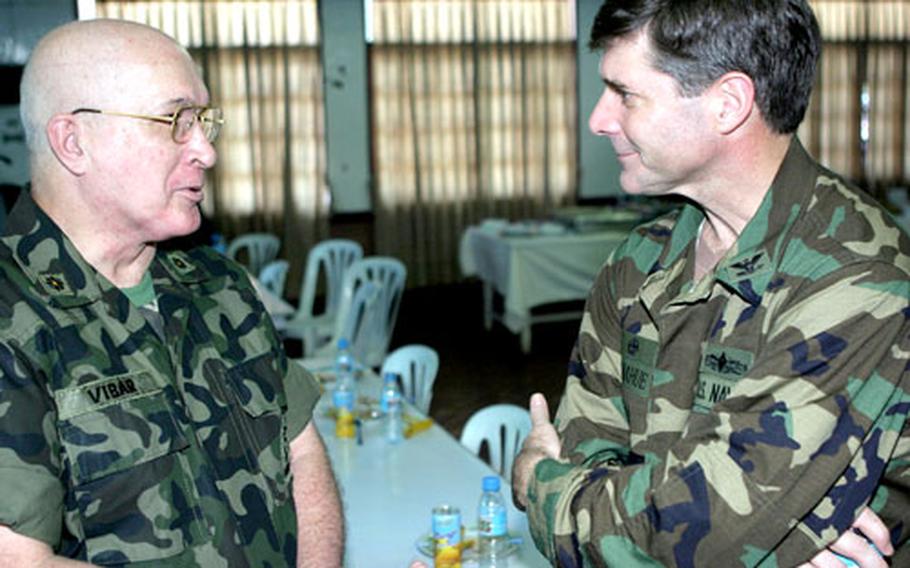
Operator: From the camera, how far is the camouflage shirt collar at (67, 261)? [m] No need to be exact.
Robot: In camera coordinates, the camouflage shirt collar at (67, 261) has a depth of 1.5 metres.
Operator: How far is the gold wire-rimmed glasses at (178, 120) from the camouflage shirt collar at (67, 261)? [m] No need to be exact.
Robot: The gold wire-rimmed glasses at (178, 120) and the camouflage shirt collar at (67, 261) are 0.2 metres apart.
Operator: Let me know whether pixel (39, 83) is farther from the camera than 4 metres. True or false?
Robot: false
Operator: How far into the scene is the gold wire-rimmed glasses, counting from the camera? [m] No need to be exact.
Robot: The gold wire-rimmed glasses sit 1.6 metres from the camera.
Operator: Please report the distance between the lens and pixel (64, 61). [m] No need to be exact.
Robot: Pixel (64, 61) sits 1.5 metres from the camera.
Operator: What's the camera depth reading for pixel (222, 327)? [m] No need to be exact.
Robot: Pixel (222, 327) has a depth from the camera of 1.7 metres.
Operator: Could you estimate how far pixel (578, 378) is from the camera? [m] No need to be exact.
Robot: The distance between the camera and pixel (578, 378) comes out to 1.7 metres.
